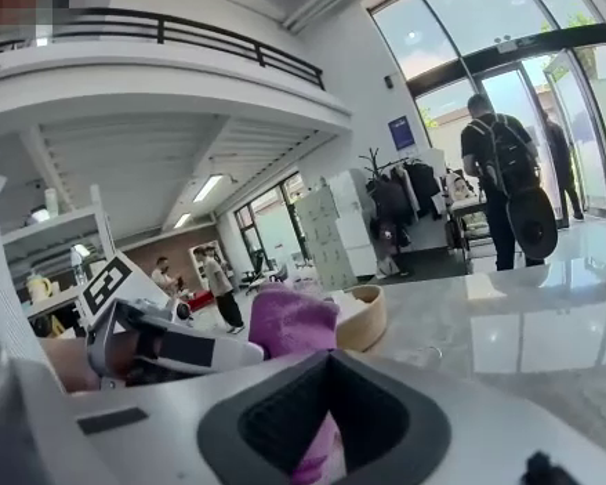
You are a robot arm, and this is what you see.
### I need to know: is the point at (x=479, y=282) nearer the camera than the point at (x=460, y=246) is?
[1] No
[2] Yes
[2]

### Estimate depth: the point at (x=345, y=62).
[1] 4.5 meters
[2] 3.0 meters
[2]

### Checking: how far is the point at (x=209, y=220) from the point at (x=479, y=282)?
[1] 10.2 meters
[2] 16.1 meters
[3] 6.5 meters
[3]

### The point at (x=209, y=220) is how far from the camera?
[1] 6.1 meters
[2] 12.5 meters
[1]

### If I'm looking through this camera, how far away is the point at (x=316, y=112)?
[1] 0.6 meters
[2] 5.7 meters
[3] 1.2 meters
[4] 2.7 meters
[4]

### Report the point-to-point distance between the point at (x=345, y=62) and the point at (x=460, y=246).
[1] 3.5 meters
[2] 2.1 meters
[1]

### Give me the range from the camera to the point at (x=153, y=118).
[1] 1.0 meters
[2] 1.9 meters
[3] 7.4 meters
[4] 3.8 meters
[2]

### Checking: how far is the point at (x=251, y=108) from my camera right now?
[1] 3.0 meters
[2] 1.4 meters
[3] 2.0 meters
[3]

